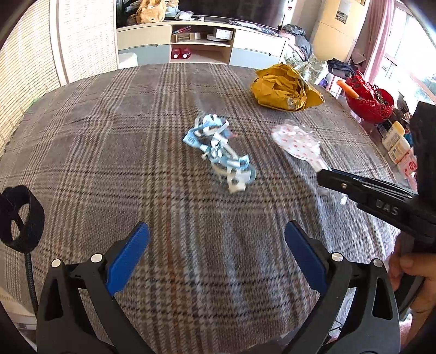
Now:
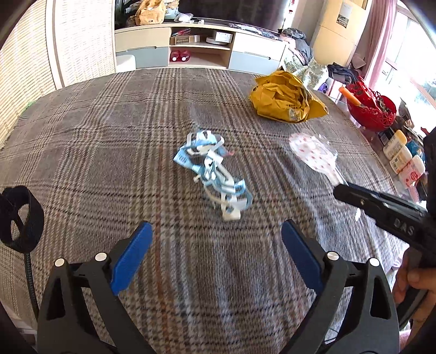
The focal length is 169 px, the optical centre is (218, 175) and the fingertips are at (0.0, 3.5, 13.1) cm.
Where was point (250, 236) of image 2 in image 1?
[254, 208]
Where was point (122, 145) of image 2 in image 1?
[133, 131]
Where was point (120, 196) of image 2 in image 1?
[132, 174]
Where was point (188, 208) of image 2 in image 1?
[197, 183]
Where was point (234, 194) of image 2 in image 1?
[239, 168]
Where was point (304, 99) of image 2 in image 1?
[301, 89]
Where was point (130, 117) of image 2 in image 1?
[139, 106]
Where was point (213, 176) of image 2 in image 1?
[220, 154]
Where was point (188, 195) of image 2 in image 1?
[196, 172]
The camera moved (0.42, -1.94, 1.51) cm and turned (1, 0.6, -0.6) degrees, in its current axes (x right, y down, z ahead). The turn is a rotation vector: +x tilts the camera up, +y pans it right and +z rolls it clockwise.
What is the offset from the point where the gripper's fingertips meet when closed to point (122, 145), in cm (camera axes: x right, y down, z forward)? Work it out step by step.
Match in image 1: (133, 131)
Lens distortion: too large to triangulate
Depth by eye ≈ 17.9 cm
Right of the camera ≈ -11.7 cm
Down from the camera ≈ -3.7 cm
Offset = (right, down, depth) - fingertips = (-11.7, -3.7, 17.9) - (0.0, 3.5, 13.1) = (-11.7, -7.2, 4.8) cm
Between the fingers? no
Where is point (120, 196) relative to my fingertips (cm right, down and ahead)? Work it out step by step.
Match in image 1: (132, 174)
Lens distortion: too large to triangulate
Depth by eye ≈ 14.3 cm
Right of the camera ≈ -9.5 cm
Down from the camera ≈ 2.0 cm
Offset = (right, down, depth) - fingertips = (-9.5, 2.0, 14.3) - (0.0, 3.5, 13.1) = (-9.5, -1.5, 1.2) cm
Between the fingers? no
